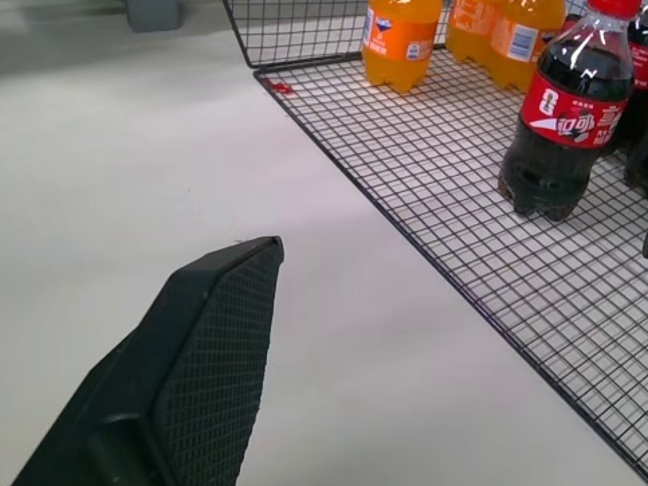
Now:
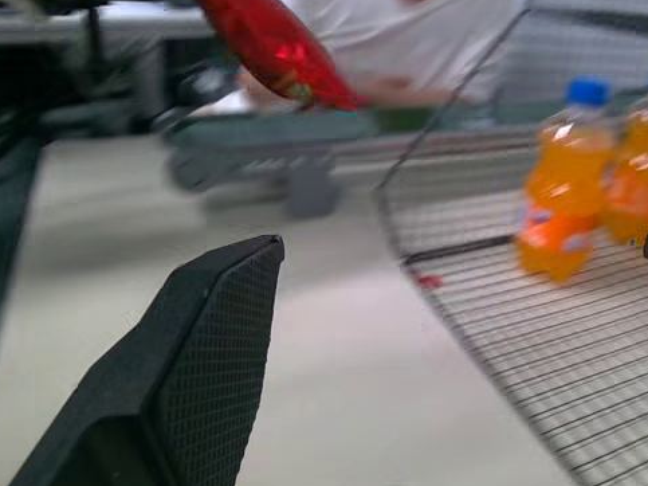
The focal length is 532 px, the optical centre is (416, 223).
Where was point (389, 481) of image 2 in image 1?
[242, 238]
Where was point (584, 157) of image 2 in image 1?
out of view
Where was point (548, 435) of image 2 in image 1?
[382, 204]
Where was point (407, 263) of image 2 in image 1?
[259, 73]
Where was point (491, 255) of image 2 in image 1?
[336, 69]
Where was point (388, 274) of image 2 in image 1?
[239, 83]
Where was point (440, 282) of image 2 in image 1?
[291, 90]
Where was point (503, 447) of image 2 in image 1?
[343, 213]
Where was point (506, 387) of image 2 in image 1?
[348, 170]
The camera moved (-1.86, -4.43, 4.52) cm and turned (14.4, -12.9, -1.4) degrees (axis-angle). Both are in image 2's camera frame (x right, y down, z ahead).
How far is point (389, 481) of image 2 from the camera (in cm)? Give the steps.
In image 1: (242, 238)
Lens distortion: small
With the camera's turn undone = (242, 238) rotated by (-14.4, 12.9, 1.4) degrees = (362, 369)
Disparity in y = 369 − 481 = -112 px
Pixels from centre = 369 − 223 = 146 px
Depth = (focal length × move down − pixels from centre × move ahead) / disparity = (532 × (-4.43) − 146 × 4.52) / (-112) = (-2356.76 − 659.92) / (-112) = -3016.68 / (-112) = 26.9 cm
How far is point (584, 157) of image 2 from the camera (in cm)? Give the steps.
In image 1: out of view, so can't triangulate
Depth ≈ 38.7 cm
